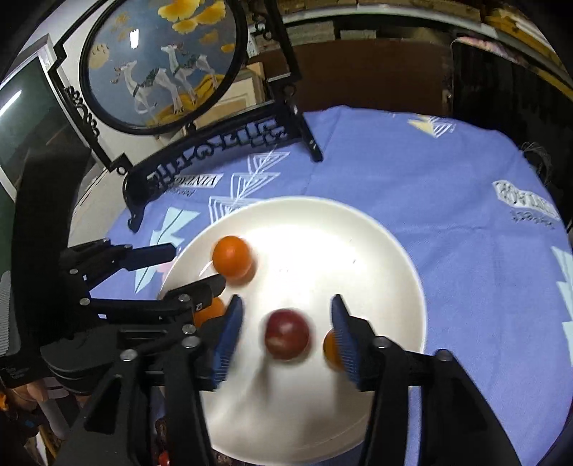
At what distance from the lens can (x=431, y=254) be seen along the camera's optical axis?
189mm

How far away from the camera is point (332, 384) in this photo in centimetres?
14.8

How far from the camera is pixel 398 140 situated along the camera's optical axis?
0.310 m

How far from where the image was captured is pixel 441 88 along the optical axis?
0.569 m

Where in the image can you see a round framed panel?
(161, 61)

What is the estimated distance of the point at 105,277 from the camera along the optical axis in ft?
0.398

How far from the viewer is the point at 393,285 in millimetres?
170

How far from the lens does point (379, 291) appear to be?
7.03 inches

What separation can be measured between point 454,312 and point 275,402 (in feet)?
0.575

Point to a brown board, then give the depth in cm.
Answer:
[369, 72], 66.9 cm

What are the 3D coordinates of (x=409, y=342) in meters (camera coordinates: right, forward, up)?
(0.090, 0.134, -0.073)

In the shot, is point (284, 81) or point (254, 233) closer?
point (254, 233)

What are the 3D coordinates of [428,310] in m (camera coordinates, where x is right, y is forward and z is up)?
(0.125, 0.162, -0.059)

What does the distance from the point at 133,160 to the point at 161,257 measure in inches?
50.45

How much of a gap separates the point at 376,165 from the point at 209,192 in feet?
0.896

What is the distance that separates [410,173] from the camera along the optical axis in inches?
10.20

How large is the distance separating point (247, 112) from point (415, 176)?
279 mm

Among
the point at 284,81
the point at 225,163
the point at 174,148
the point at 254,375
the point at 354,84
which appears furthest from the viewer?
the point at 354,84
